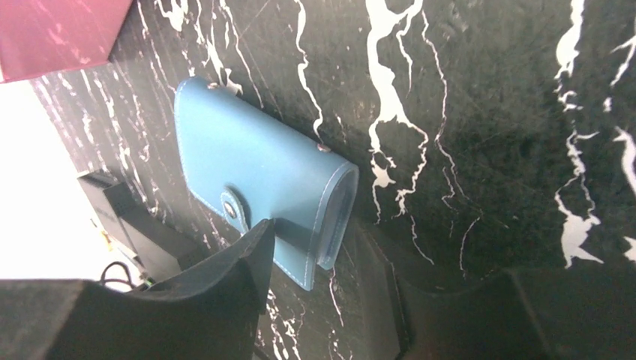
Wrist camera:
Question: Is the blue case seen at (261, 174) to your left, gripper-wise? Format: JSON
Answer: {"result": true}

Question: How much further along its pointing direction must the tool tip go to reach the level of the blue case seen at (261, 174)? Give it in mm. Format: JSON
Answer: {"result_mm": 16}

